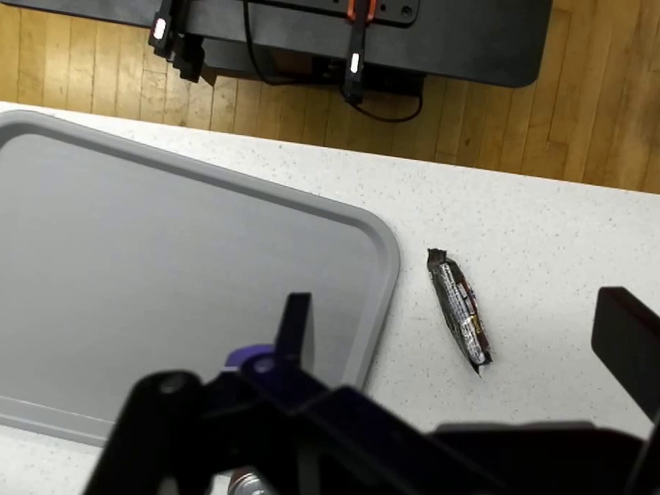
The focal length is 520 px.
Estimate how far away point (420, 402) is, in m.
0.559
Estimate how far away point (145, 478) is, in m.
0.082
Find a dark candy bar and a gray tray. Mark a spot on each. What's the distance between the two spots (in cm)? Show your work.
Dark candy bar: at (451, 285), depth ≈ 51.5 cm
Gray tray: at (132, 253), depth ≈ 51.3 cm
Offset across the image ≈ 31.5 cm
Depth offset = 51.5 - 51.3 = 0.2 cm
Straight-line distance = √(offset across the image² + depth offset²) = √(31.5² + 0.2²) = 31.5 cm
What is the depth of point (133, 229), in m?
0.509
